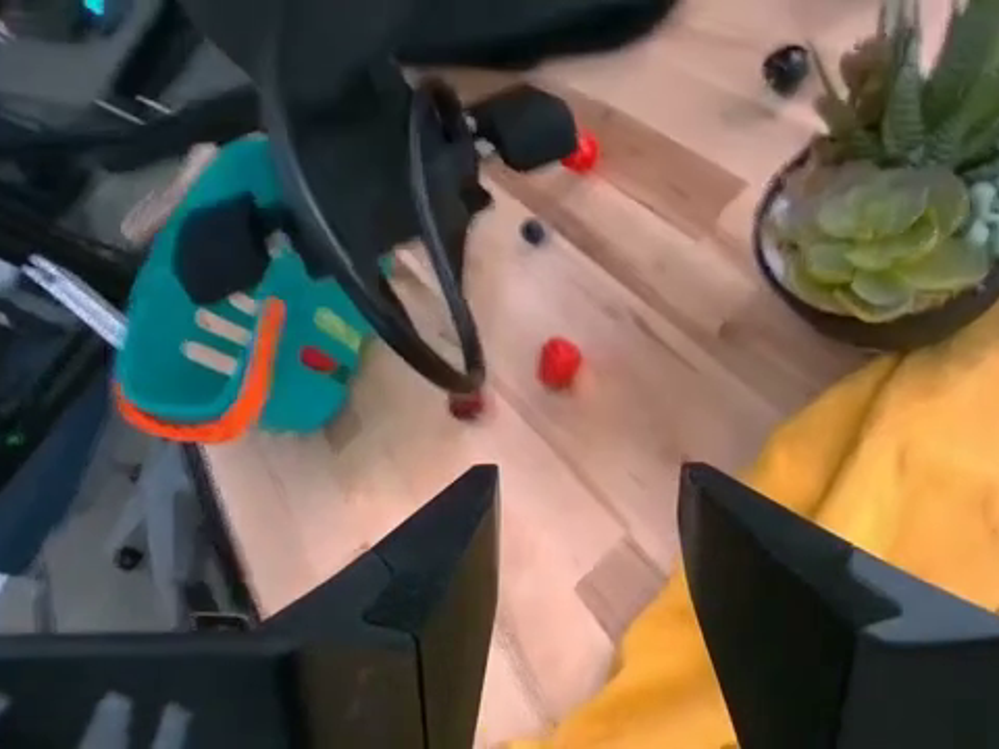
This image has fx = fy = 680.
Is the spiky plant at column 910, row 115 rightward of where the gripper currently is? Yes.
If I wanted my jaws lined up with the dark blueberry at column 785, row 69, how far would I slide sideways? Right: 5.0 inches.
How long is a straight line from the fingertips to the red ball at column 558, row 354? 10.6 inches.
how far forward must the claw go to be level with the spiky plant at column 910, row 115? 6.0 inches.
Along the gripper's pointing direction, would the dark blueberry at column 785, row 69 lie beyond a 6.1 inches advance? Yes.
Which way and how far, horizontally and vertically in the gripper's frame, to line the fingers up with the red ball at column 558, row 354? Right: 0.1 inches; down: 2.6 inches.
